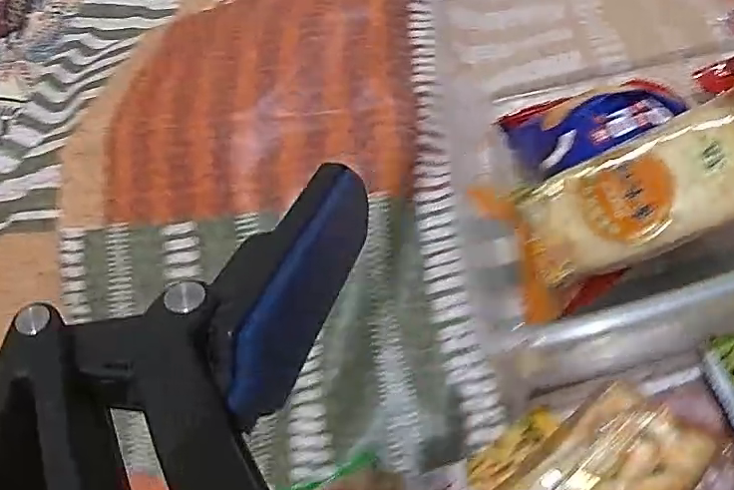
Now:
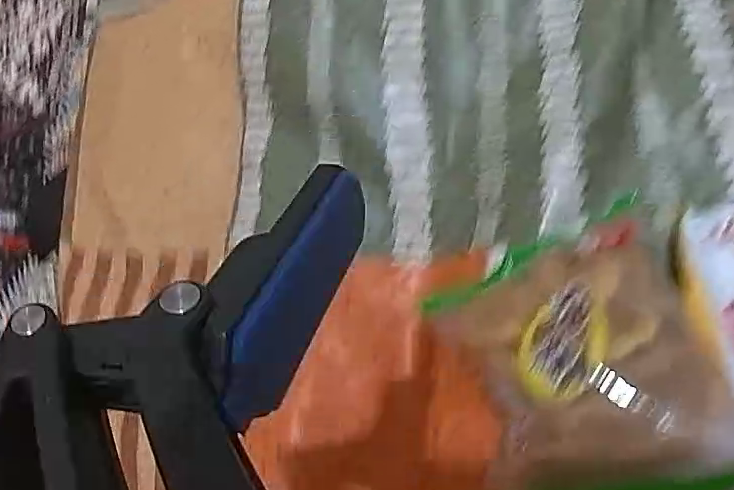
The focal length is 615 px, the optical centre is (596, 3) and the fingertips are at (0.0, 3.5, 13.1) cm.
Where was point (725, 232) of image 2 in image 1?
[448, 489]
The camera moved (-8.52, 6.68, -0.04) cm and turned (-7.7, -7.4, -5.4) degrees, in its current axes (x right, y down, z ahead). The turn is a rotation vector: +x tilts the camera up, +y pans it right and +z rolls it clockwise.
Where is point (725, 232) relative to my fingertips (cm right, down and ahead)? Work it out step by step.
Same point in image 1: (448, 489)
Lens distortion: too large to triangulate
Depth by eye: about 17.9 cm
Right of the camera: about 4.0 cm
Down from the camera: about 7.1 cm
From the fingertips = (right, down, depth) - fingertips = (4.0, 7.1, 17.9) - (0.0, 3.5, 13.1) = (4.0, 3.6, 4.8) cm
Is that point where the fingertips would close? no
